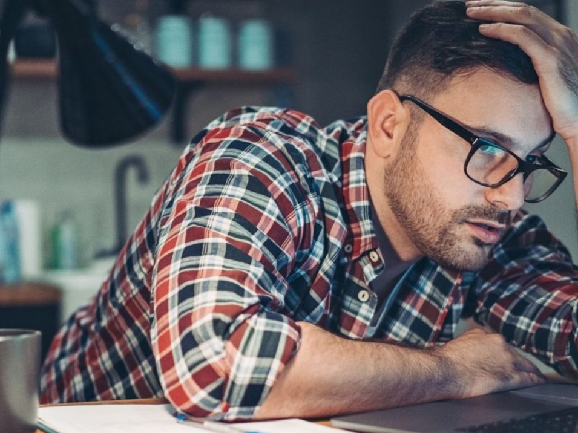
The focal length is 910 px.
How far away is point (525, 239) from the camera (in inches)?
64.7

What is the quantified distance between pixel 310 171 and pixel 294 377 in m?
0.42

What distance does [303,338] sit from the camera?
1.07 meters

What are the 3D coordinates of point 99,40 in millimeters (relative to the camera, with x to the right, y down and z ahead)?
(-168, -156, 806)

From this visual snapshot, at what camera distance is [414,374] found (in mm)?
1099

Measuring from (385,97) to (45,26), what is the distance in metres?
2.35

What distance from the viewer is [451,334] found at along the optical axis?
157 cm

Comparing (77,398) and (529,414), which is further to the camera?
(77,398)

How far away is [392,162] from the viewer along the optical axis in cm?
147

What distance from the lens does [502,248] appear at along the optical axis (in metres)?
1.65

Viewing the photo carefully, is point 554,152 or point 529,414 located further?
point 554,152

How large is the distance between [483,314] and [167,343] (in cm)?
75

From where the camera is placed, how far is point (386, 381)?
1.07 m

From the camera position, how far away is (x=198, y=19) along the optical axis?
12.2 ft

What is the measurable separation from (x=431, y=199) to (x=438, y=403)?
0.38 m

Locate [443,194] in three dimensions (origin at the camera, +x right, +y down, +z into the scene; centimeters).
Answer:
(23, -3, 138)

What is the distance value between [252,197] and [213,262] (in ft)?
0.43

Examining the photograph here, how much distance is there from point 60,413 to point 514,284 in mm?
858

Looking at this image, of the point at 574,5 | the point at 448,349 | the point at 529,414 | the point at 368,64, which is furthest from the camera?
the point at 368,64

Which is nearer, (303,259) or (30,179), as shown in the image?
(303,259)

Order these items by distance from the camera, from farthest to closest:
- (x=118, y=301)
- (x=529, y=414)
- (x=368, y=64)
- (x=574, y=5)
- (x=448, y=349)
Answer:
(x=368, y=64)
(x=574, y=5)
(x=118, y=301)
(x=448, y=349)
(x=529, y=414)

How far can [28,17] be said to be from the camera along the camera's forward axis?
364 cm

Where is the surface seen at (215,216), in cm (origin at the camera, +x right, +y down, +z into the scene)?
(-9, 0, 114)
